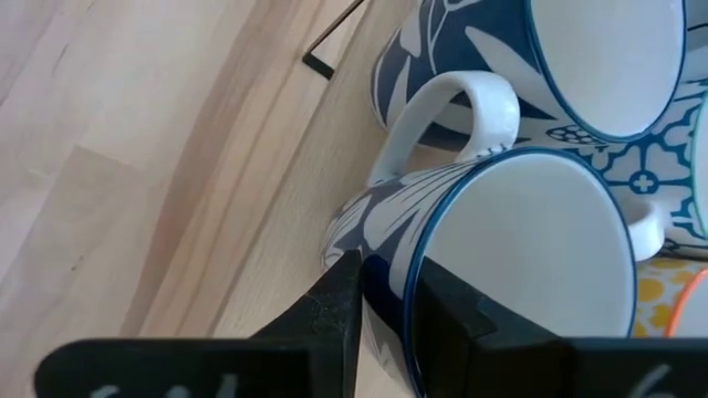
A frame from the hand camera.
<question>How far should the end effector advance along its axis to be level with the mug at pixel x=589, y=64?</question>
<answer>Still 4.5 cm.</answer>
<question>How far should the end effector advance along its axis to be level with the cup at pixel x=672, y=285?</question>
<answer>Still 2.2 cm.</answer>
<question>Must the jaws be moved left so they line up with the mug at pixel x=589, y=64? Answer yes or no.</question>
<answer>no</answer>
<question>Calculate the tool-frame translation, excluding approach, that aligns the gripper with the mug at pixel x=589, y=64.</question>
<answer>Move the gripper 7.8 cm to the right and 5.7 cm up.</answer>
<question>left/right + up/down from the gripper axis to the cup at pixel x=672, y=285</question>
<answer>The in-plane displacement from the gripper axis to the cup at pixel x=672, y=285 amounts to 11.5 cm to the right and 2.3 cm down.</answer>
